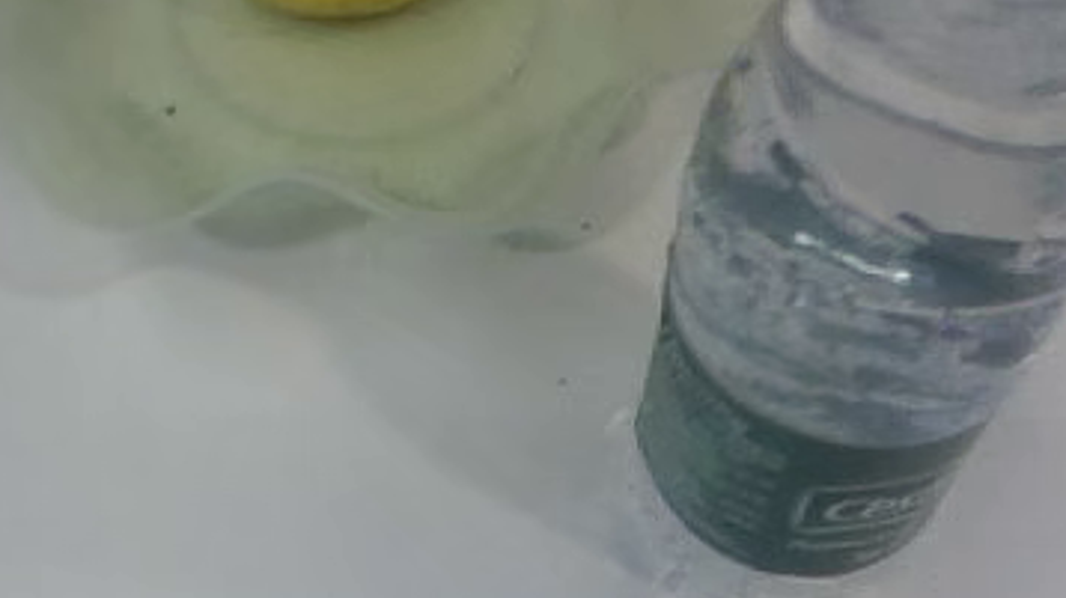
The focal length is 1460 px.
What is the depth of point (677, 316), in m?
0.237
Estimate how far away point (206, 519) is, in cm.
30.5
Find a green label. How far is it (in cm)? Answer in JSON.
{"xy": [790, 501], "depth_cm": 24.7}
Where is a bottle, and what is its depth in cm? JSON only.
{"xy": [897, 185], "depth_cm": 18.8}
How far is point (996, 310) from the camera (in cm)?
20.1
